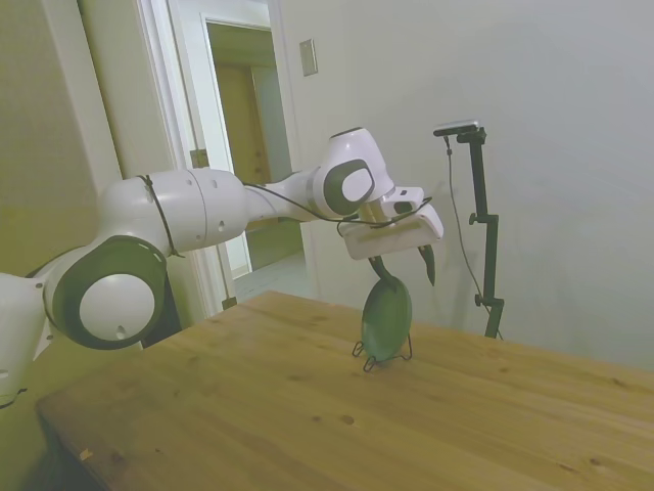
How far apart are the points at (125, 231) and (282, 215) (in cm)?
32.1
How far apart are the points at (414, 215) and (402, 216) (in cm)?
2.3
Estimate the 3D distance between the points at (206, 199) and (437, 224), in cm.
42.6
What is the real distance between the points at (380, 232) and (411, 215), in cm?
8.0
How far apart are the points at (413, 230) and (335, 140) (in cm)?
22.2
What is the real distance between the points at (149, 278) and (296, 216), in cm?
35.6
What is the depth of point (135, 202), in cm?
46.4
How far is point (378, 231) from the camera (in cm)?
79.3
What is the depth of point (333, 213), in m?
0.673
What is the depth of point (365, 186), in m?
0.680
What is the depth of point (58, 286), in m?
0.395
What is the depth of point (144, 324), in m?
0.424
